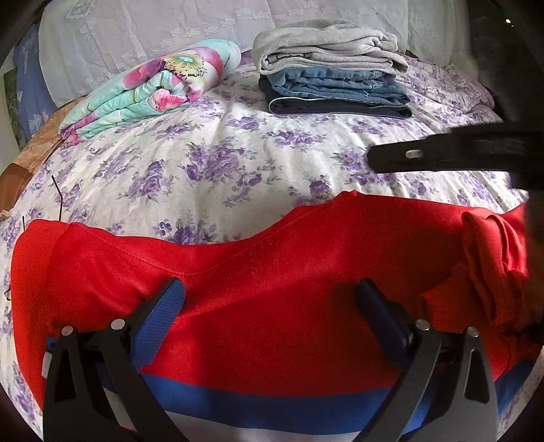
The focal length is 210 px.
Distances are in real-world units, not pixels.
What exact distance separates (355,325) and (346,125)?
24.0 cm

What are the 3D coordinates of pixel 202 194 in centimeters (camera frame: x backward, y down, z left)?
(-16.4, -2.4, 5.5)

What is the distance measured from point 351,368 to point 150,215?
0.513 feet

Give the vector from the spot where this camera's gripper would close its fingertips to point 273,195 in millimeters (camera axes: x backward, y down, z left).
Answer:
(-28, -56, -2)

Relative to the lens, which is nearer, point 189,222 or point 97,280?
point 97,280

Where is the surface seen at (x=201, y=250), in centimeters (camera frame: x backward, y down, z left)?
(-12.2, 1.6, 4.2)

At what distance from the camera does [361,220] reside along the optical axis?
0.111 m

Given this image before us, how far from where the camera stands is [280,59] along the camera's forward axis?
23.2 centimetres

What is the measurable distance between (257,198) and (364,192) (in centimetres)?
8.7

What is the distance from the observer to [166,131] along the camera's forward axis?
22.1cm

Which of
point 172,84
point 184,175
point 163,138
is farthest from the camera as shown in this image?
point 172,84

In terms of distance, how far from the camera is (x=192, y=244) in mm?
126

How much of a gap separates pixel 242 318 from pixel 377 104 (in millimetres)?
349

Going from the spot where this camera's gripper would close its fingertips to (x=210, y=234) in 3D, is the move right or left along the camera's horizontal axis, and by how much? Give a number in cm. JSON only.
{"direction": "left", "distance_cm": 4.0}

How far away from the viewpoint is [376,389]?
6.3 cm

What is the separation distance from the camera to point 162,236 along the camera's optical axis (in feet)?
0.427

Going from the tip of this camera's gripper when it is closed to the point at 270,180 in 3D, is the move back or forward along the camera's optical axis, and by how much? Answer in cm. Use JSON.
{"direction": "forward", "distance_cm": 3.9}

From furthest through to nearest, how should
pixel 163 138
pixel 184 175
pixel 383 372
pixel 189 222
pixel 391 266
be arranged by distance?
pixel 163 138, pixel 184 175, pixel 189 222, pixel 391 266, pixel 383 372

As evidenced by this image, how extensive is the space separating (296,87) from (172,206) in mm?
239

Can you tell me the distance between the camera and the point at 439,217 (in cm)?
10.2

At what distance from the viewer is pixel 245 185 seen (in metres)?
0.167

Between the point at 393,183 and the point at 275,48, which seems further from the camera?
the point at 275,48

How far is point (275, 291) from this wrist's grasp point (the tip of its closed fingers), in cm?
3.2

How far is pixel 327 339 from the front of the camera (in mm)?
83

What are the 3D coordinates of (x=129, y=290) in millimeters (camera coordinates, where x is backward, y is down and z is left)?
(-88, 36, 74)

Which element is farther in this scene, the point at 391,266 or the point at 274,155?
the point at 274,155

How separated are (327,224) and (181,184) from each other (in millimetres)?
124
